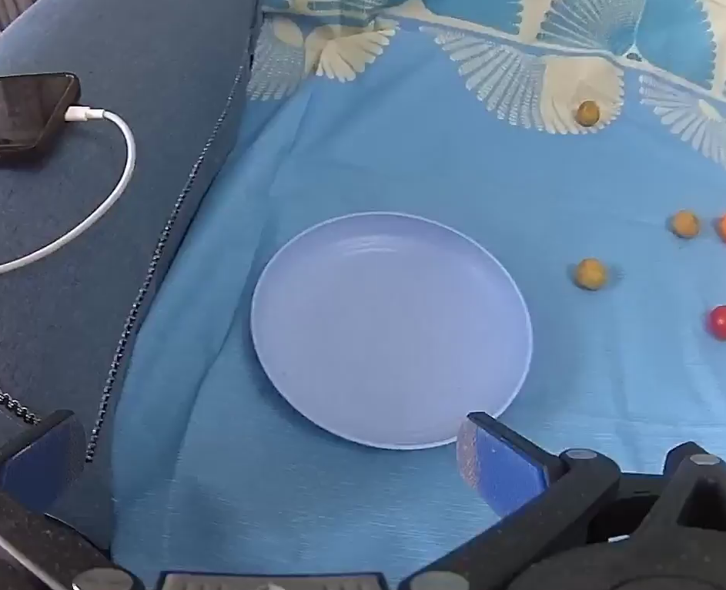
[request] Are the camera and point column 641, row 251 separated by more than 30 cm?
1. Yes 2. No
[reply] 1.
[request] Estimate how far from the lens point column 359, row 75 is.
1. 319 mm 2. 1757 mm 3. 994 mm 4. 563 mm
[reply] 4.
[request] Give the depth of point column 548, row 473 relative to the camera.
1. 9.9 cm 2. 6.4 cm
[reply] 1.
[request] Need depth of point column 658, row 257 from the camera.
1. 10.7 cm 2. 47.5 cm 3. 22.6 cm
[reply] 2.
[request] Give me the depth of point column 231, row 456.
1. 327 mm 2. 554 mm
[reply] 1.
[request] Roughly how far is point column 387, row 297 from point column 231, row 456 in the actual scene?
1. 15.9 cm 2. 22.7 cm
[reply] 1.
